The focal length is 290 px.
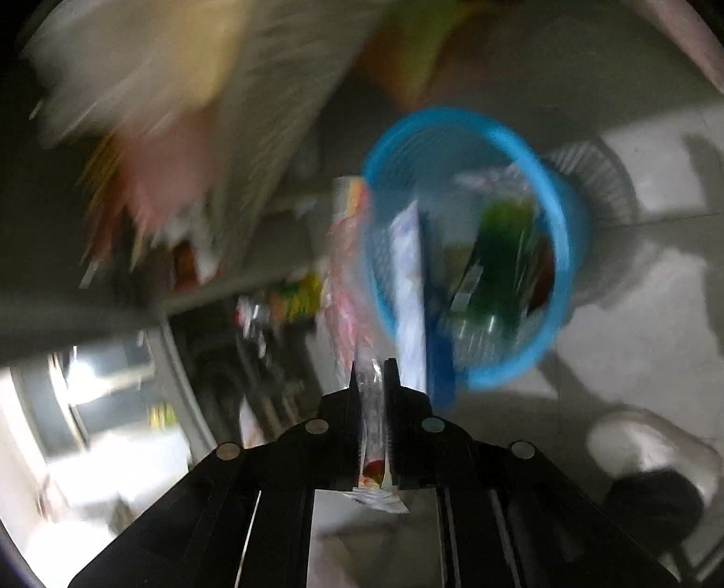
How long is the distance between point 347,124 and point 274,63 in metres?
0.56

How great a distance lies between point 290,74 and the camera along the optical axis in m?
0.13

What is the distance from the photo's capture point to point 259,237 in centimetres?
102.5

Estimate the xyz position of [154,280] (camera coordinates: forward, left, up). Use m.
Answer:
(0.831, 0.735, 0.051)

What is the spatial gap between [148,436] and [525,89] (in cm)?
226.1

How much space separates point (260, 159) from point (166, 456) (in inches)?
78.72

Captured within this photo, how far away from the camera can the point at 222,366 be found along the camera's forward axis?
139.1 cm

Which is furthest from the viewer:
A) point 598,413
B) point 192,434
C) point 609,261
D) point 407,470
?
point 192,434

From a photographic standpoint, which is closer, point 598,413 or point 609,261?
point 609,261

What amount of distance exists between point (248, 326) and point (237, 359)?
0.51m

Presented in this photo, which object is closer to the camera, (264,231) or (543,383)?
(543,383)

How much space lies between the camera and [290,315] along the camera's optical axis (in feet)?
3.56

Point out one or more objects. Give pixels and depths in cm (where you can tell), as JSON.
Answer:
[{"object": "clear plastic wrapper", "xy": [350, 273]}, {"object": "blue basket", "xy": [550, 189], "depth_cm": 16.4}]

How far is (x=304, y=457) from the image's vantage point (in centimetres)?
6.7

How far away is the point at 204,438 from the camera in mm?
1059

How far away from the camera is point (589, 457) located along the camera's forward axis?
0.982 ft

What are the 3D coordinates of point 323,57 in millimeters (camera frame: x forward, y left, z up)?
(119, 23, 131)

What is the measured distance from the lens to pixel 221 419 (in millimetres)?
1258
